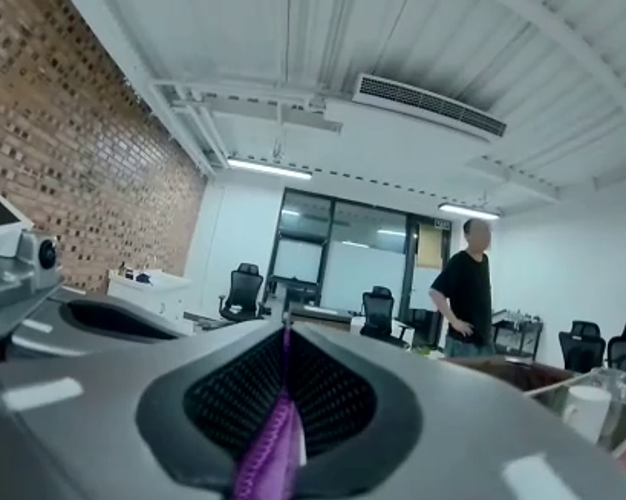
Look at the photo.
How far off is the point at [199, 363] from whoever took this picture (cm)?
6.9 cm
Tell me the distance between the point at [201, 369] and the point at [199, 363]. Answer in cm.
0.3 cm
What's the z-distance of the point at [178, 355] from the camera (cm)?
7.0 cm
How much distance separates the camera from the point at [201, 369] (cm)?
6.7 cm
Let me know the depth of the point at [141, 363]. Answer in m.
0.062 m
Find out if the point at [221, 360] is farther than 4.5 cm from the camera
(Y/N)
Y
